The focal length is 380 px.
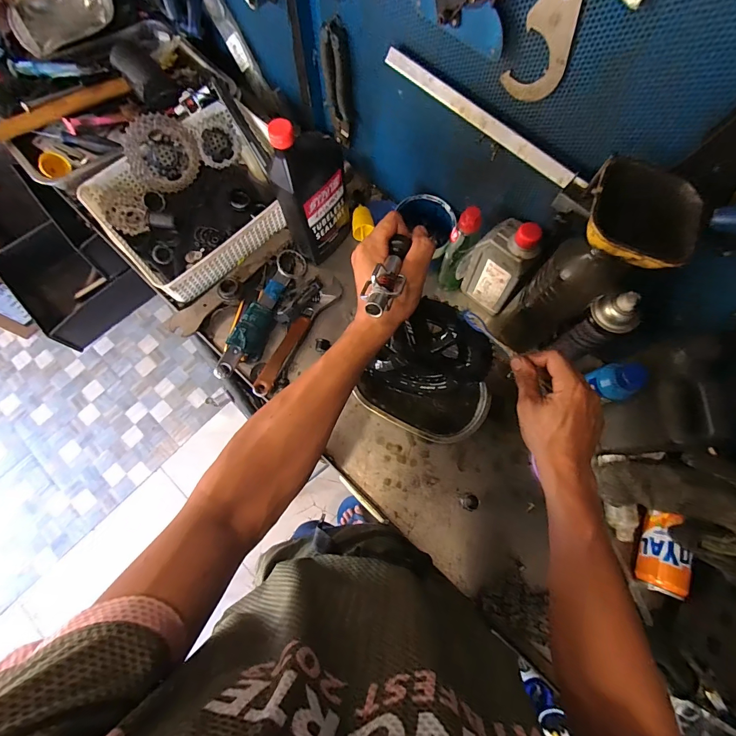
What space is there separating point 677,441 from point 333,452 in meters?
0.438

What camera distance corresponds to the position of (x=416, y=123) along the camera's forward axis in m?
0.539

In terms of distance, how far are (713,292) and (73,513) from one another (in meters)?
1.815

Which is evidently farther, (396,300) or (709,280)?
(709,280)

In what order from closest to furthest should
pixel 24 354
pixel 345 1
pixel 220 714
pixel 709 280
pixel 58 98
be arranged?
pixel 220 714 < pixel 709 280 < pixel 345 1 < pixel 58 98 < pixel 24 354

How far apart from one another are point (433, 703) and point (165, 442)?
1460 millimetres

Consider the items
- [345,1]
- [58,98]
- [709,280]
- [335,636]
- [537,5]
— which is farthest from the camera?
[58,98]

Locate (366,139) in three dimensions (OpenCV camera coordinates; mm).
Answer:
(-3, -400, 658)

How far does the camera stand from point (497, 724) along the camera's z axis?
23.9cm

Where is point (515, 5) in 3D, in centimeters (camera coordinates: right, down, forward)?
(13.8, -33.9, 35.0)

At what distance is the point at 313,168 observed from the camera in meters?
0.515

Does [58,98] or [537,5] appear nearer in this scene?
[537,5]

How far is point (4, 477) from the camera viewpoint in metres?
1.391

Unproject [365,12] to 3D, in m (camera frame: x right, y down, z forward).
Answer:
(-0.003, -0.438, 0.462)

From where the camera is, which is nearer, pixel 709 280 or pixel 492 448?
pixel 709 280

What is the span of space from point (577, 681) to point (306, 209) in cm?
61.5

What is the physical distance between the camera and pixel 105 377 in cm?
150.6

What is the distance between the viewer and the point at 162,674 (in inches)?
8.63

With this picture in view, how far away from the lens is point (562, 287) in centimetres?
42.6

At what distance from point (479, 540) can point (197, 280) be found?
1.973 feet

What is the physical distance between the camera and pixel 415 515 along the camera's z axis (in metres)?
0.551

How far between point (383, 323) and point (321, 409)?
10.9cm

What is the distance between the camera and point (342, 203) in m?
0.612
